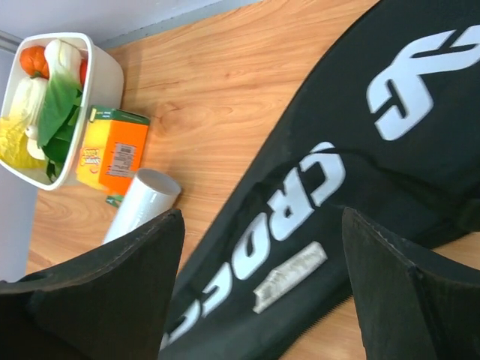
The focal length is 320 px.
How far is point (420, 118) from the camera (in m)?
0.237
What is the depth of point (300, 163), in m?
0.284
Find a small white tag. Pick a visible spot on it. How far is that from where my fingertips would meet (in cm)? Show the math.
Where the fingertips would meet: pixel (250, 217), depth ~ 14.9 cm
Small white tag: pixel (289, 277), depth ~ 21.7 cm
Forward = object depth - fingertip depth = 21.7 - 14.9 = 6.8 cm
Right of the fingertips ~ 2.4 cm
Down from the fingertips ~ 4.9 cm
Distance = sqrt(forward**2 + right**2 + down**2) = sqrt(6.8**2 + 2.4**2 + 4.9**2) = 8.7 cm
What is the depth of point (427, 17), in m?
0.268
